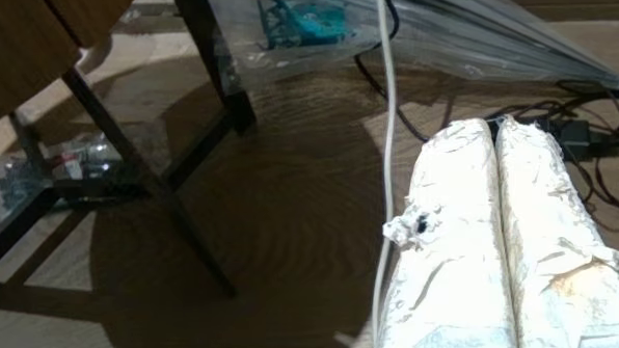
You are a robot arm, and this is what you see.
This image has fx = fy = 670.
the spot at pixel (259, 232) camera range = 32.1 inches
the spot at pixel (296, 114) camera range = 35.4 inches
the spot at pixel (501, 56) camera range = 33.5 inches
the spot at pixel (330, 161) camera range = 33.6 inches
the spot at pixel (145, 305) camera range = 31.1 inches
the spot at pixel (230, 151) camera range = 34.6 inches
